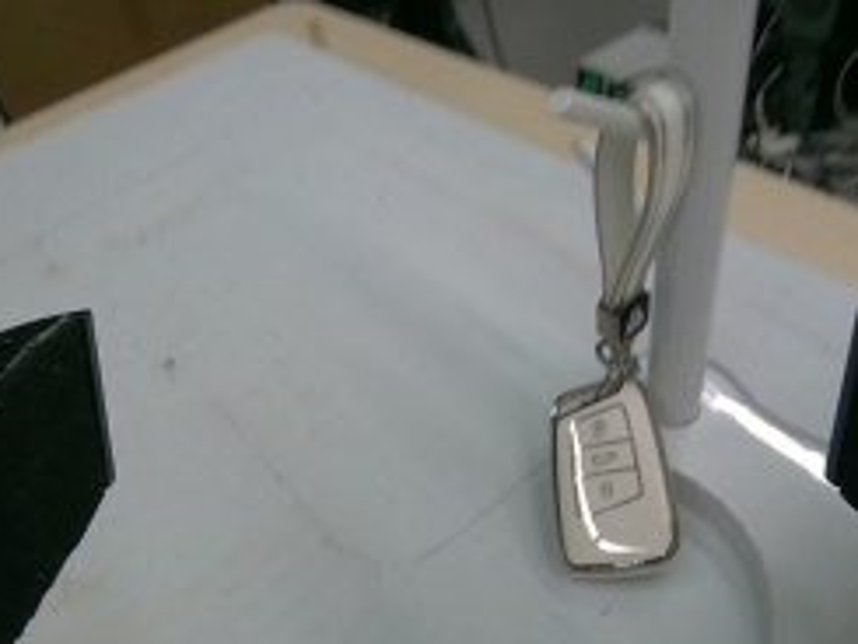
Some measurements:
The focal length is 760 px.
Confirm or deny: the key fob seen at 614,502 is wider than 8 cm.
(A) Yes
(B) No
(B)
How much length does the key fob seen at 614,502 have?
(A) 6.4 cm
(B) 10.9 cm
(A)
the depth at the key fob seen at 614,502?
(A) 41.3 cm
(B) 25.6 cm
(B)
